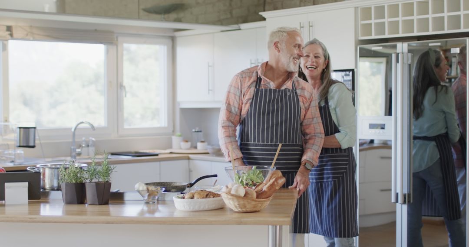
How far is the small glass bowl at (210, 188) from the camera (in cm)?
249.6
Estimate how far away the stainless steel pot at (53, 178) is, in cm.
260.0
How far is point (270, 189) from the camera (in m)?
2.162
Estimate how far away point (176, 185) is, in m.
2.488
